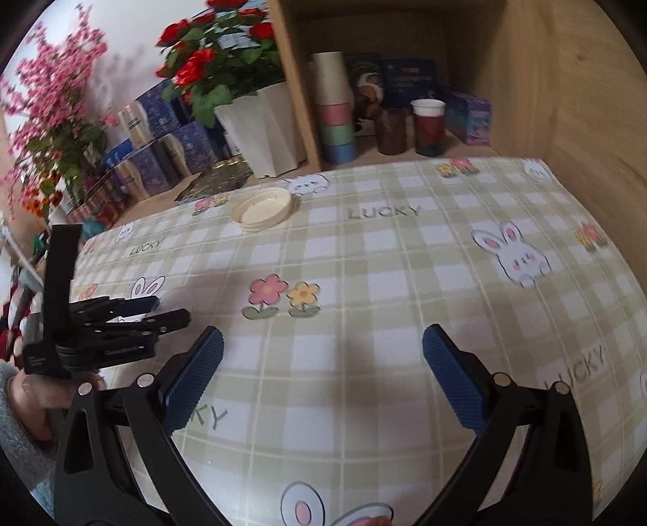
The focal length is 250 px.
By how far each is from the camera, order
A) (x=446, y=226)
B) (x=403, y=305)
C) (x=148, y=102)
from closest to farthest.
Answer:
1. (x=403, y=305)
2. (x=446, y=226)
3. (x=148, y=102)

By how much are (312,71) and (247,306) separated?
40.3cm

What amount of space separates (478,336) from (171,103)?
2.689 ft

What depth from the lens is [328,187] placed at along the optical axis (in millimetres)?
369

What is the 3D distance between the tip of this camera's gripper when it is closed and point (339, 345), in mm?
70

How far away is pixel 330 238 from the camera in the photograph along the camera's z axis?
0.284 metres

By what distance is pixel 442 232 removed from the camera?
25.6 centimetres

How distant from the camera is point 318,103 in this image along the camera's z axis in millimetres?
397

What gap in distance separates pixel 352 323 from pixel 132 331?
0.181 metres

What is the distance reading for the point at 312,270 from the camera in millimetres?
254

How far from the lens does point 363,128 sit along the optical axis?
570 mm

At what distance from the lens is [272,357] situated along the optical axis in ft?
0.632

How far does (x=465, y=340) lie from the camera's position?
168mm

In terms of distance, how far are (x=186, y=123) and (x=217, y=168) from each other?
0.181 metres

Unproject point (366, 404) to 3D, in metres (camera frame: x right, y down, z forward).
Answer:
(0.030, 0.102, 0.153)

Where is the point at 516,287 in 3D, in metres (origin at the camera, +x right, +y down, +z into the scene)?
(0.184, 0.027, 0.185)

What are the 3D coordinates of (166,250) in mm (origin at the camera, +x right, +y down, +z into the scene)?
(-256, -15, 347)

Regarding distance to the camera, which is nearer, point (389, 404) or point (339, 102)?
point (389, 404)

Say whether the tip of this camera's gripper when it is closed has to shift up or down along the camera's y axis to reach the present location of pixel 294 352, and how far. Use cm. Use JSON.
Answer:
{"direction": "down", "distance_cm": 3.9}

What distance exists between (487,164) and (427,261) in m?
0.276

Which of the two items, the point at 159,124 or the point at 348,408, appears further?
the point at 159,124

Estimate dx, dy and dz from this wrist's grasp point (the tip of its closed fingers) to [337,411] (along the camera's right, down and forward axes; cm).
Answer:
(0.8, 7.1, 2.3)

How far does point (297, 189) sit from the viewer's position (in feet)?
1.253

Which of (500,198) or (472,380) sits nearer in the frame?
(472,380)

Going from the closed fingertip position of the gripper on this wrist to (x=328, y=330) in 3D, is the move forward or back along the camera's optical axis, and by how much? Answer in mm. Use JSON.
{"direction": "forward", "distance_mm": 73}

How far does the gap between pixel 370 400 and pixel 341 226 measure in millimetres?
200

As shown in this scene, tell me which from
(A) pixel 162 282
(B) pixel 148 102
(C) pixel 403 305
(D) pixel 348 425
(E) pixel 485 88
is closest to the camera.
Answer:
(D) pixel 348 425
